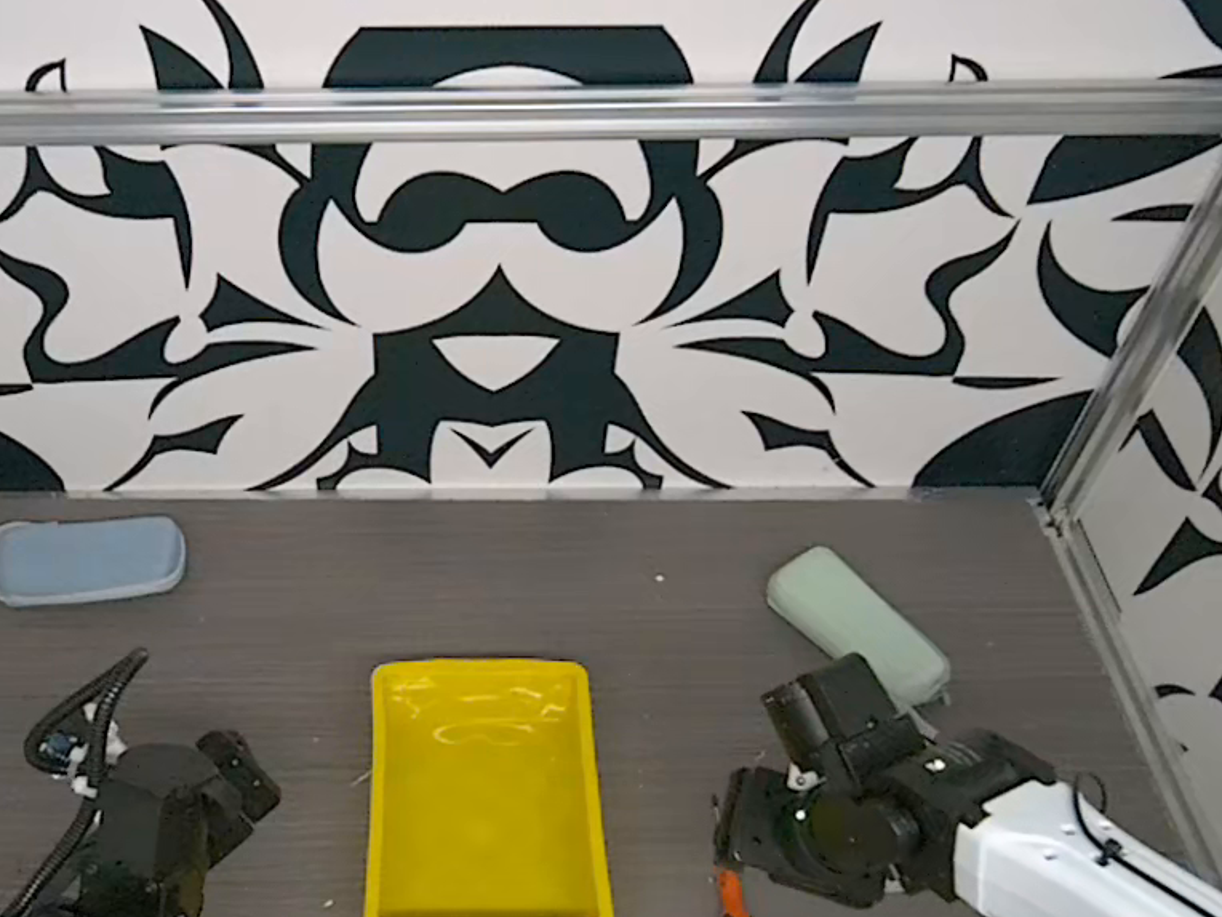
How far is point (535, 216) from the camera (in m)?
1.048
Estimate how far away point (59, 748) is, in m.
0.760
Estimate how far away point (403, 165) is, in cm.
101.6
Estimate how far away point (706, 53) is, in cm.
94.1
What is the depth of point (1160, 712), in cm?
112.6
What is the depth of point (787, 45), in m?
0.933
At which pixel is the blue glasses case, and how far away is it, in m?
(85, 559), 1.146 m
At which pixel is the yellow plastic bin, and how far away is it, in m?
(487, 839), 0.993 m
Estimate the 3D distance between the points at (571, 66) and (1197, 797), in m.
0.829
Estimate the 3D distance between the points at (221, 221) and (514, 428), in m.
0.351
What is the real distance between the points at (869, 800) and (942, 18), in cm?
63.4
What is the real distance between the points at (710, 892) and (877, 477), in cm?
53.8
